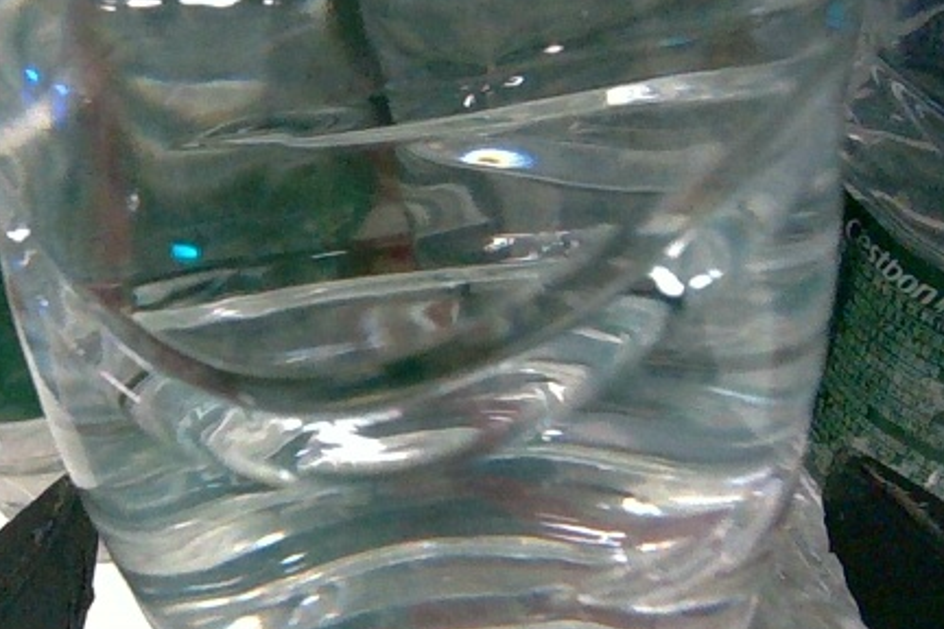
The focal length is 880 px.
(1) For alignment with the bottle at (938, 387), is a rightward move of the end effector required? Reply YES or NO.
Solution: YES
